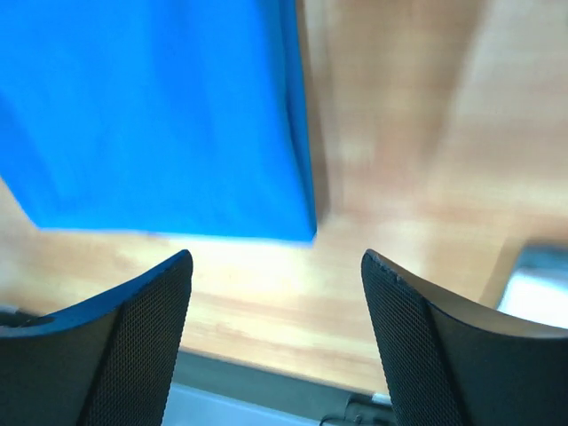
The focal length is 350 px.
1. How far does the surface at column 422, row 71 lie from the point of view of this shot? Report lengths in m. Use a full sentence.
Looking through the camera, the surface at column 422, row 71 is about 0.142 metres away.
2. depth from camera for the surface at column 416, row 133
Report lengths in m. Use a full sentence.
The distance between the lens and the surface at column 416, row 133 is 0.160 metres.
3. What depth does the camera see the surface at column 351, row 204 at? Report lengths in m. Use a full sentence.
From the lens, the surface at column 351, row 204 is about 0.199 metres away.
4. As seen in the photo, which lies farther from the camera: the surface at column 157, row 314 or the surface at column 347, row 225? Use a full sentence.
Given the surface at column 157, row 314 and the surface at column 347, row 225, the farther one from the lens is the surface at column 347, row 225.
